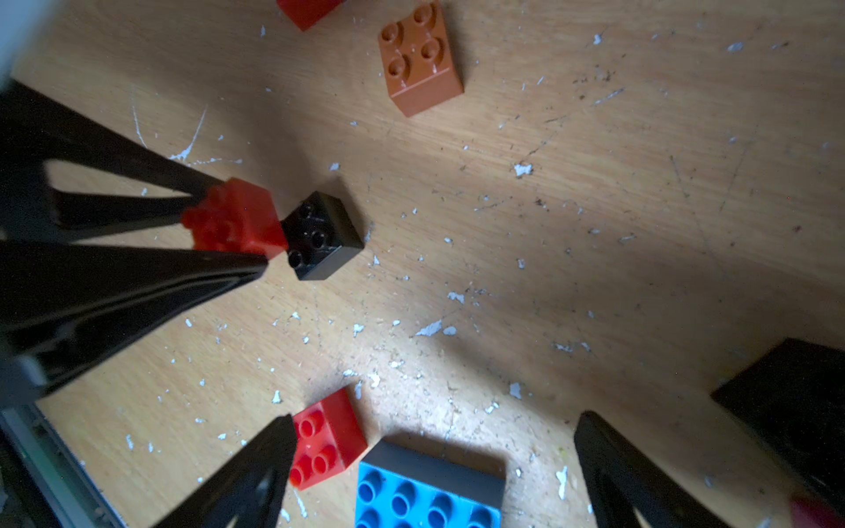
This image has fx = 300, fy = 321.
What's the left-right separation from the fingertips to the light blue brick in inches?
Answer: 0.2 inches to the left
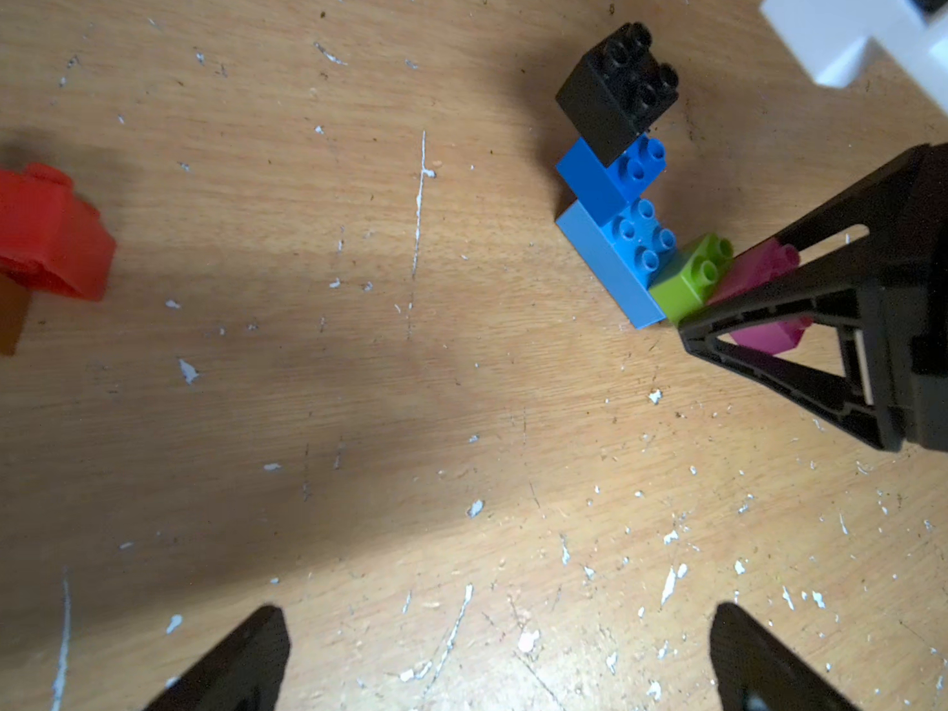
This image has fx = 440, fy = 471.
What's the left-right separation from the fingertips to the green brick?
A. 3.2 inches to the left B. 3.2 inches to the right
Answer: B.
